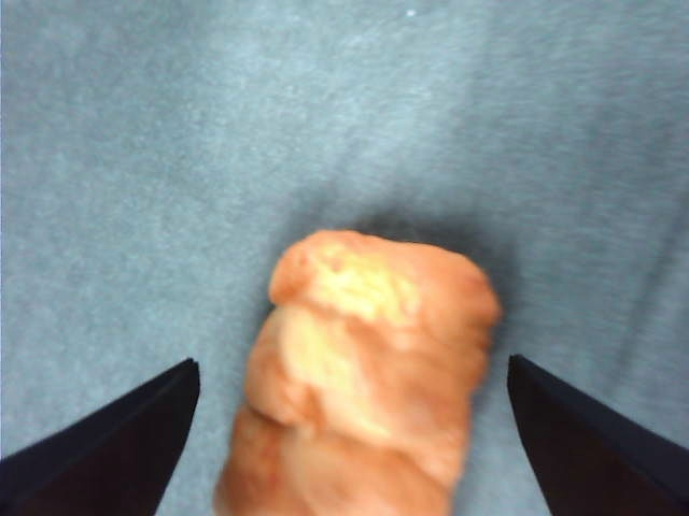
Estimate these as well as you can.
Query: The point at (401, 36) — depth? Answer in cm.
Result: About 15.4 cm
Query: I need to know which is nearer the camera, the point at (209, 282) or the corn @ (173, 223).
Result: The camera can't see the corn from here.
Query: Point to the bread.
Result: (366, 376)
